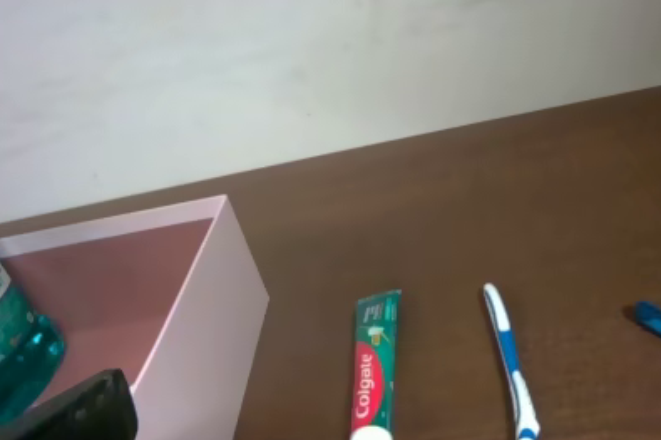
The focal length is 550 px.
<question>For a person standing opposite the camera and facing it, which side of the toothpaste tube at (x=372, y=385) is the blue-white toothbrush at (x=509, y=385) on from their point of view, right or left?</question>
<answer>left</answer>
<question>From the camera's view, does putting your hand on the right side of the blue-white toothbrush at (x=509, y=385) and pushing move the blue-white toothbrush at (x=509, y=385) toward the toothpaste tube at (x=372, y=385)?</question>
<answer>yes</answer>
